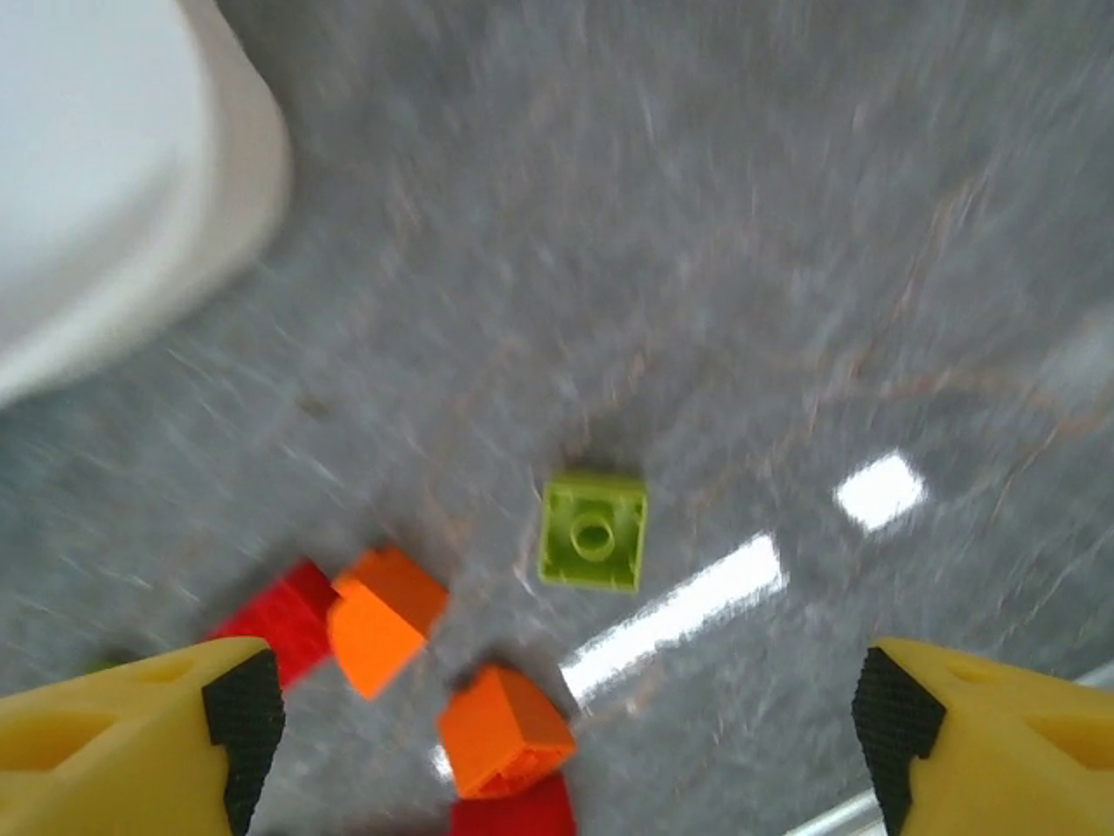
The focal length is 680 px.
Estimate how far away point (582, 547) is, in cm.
21.5
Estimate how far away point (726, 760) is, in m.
0.248
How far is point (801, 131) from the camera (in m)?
0.207
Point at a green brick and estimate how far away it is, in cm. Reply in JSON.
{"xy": [594, 518], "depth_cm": 21.4}
